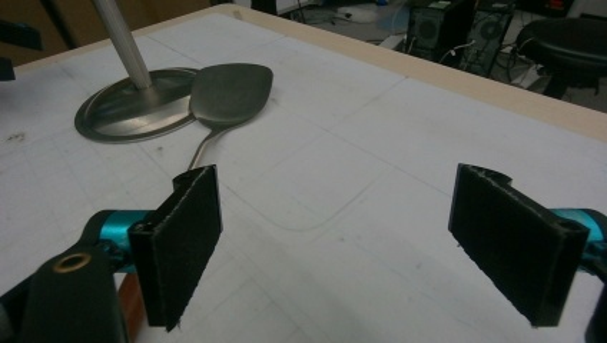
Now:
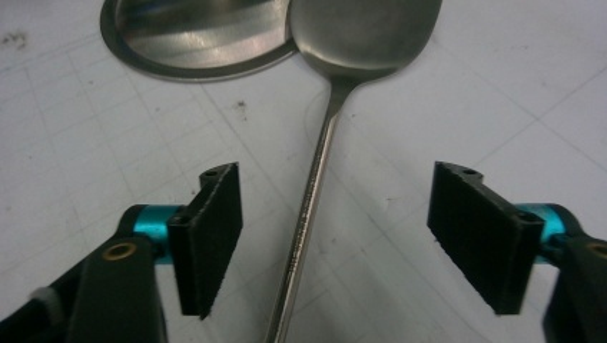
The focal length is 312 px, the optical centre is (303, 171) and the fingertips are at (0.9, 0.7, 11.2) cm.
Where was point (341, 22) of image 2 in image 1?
[220, 101]
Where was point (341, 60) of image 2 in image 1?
[219, 118]
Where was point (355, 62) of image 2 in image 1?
[227, 118]
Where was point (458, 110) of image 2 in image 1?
[284, 133]
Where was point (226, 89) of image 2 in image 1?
[152, 142]
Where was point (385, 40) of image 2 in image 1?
[244, 105]
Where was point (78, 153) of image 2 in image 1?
[56, 186]
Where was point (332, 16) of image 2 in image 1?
[215, 99]
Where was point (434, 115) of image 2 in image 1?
[270, 137]
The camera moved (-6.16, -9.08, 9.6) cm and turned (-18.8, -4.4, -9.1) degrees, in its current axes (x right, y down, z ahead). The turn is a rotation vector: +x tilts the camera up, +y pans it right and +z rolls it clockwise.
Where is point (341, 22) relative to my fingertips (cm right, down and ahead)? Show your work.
In image 1: (220, 101)
Lens distortion: small
Corrected for the turn = (220, 101) rotated by (18.8, 4.4, 9.1) degrees = (257, -30)
Disparity in x = 257 - 341 = -84 px
Pixels from centre = 257 - 303 = -46 px
Depth = (focal length * move right - pixels from centre * move ahead) / disparity = (312 * (-6.16) - (-46) * 9.6) / (-84) = (-1921.92 - (-441.6)) / (-84) = -1480.32 / (-84) = 17.6 cm
Right of the camera = (x - centre x) * depth / focal length = (341 - 303) * 17.6 / 312 = 2.1 cm
Down from the camera = (y - centre y) * depth / focal length = (22 - 171) * 17.6 / 312 = -8.4 cm
From the fingertips = (right, down, depth) - fingertips = (2.1, -8.4, 17.6) - (0.9, 0.7, 11.2) = (1.2, -9.1, 6.4) cm
Between the fingers? no
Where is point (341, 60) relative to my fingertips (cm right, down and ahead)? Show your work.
In image 1: (219, 118)
Lens distortion: small
Corrected for the turn = (219, 118) rotated by (18.8, 4.4, 9.1) degrees = (255, -8)
Disparity in x = 255 - 341 = -86 px
Pixels from centre = 255 - 303 = -48 px
Depth = (focal length * move right - pixels from centre * move ahead) / disparity = (312 * (-6.16) - (-48) * 9.6) / (-86) = (-1921.92 - (-460.8)) / (-86) = -1461.12 / (-86) = 17.0 cm
Right of the camera = (x - centre x) * depth / focal length = (341 - 303) * 17.0 / 312 = 2.1 cm
Down from the camera = (y - centre y) * depth / focal length = (60 - 171) * 17.0 / 312 = -6.0 cm
From the fingertips = (right, down, depth) - fingertips = (2.1, -6.0, 17.0) - (0.9, 0.7, 11.2) = (1.2, -6.7, 5.8) cm
Between the fingers? no
